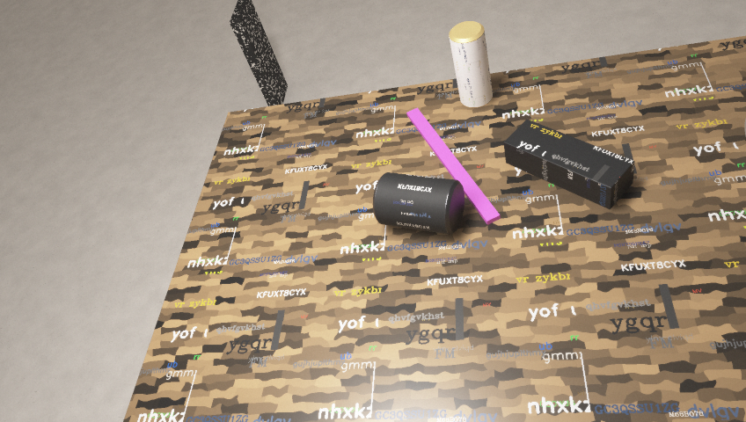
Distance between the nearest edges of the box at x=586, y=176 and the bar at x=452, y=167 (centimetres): 5.8
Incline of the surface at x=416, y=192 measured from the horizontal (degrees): 19
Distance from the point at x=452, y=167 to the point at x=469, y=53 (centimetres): 17.3
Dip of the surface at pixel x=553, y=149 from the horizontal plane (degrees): 0
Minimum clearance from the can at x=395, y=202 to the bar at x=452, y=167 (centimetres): 1.5
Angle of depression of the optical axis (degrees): 47
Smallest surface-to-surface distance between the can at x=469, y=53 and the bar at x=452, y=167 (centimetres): 6.6
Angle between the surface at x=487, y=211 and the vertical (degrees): 89
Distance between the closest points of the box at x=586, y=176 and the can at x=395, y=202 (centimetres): 9.5
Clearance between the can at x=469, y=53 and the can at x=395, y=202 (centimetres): 19.9
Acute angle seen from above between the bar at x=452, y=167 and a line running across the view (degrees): 68
